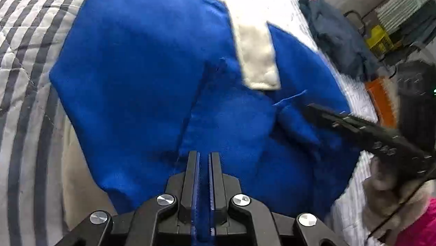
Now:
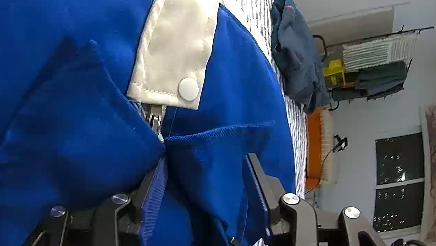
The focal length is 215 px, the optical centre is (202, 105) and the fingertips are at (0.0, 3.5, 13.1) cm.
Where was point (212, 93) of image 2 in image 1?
[285, 77]
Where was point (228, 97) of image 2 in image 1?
[294, 79]
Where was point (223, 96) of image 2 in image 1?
[292, 79]
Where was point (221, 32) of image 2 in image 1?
[275, 40]
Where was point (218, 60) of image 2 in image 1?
[281, 57]
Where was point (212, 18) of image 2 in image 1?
[267, 33]
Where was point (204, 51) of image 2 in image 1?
[270, 54]
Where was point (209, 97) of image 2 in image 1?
[284, 80]
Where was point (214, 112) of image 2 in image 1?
[290, 87]
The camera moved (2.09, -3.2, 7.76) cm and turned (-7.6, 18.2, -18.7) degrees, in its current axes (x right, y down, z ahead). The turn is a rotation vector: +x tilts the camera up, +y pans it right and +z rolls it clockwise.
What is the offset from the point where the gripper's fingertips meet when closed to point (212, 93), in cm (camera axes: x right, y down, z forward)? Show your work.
Same point in image 1: (285, 77)
Lens distortion: small
Corrected for the turn = (285, 77) rotated by (7.6, -18.2, 18.7) degrees = (223, 67)
Disparity in y = 67 - 93 = -26 px
Pixels from centre = 67 - 105 = -38 px
Depth = (focal length * move down - pixels from centre * move ahead) / disparity = (215 * (-3.2) - (-38) * 7.76) / (-26) = (-688 - (-294.88)) / (-26) = -393.12 / (-26) = 15.1 cm
Right of the camera = (x - centre x) * depth / focal length = (212 - 202) * 15.1 / 215 = 0.7 cm
Down from the camera = (y - centre y) * depth / focal length = (93 - 105) * 15.1 / 215 = -0.8 cm
Offset = (right, down, depth) - fingertips = (0.7, -0.8, 15.1) - (0.0, 3.5, 13.1) = (0.7, -4.3, 2.0) cm
Between the fingers? no
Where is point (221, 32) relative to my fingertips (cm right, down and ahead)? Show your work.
Same point in image 1: (275, 40)
Lens distortion: small
Corrected for the turn = (275, 40) rotated by (7.6, -18.2, 18.7) degrees = (227, 29)
Disparity in x = 227 - 221 = 6 px, too small to triangulate
Depth ~ 15.5 cm
Right of the camera ~ 1.4 cm
Down from the camera ~ -5.5 cm
Offset = (right, down, depth) - fingertips = (1.4, -5.5, 15.5) - (0.0, 3.5, 13.1) = (1.4, -9.0, 2.4) cm
Between the fingers? no
